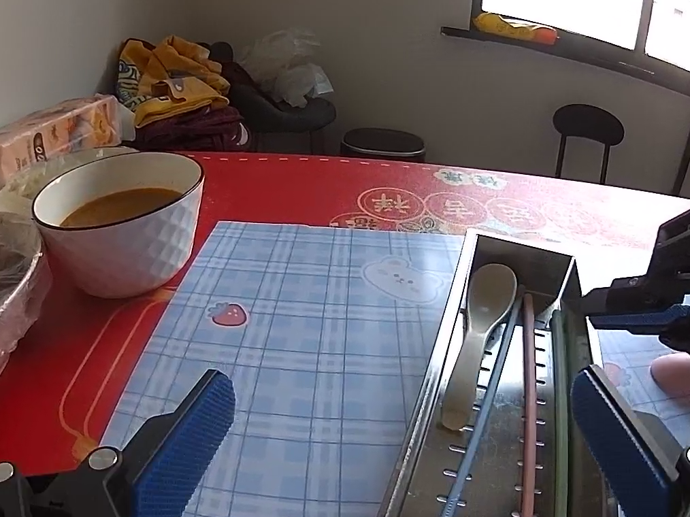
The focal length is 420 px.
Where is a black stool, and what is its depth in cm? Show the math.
Location: (378, 143)
Edge pixels: (342, 140), (424, 147)
Size in the image = √((424 − 342)² + (147 − 140)²) = 82 px
Physical size ≈ 22.2 cm
Distance = focal length × physical size ÷ size in the image = 420 × 22.2 ÷ 82 = 113.7 cm
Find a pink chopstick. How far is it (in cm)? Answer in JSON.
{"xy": [529, 306], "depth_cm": 30.9}
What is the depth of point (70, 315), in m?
0.238
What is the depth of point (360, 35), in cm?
110.3
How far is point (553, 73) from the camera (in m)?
1.189
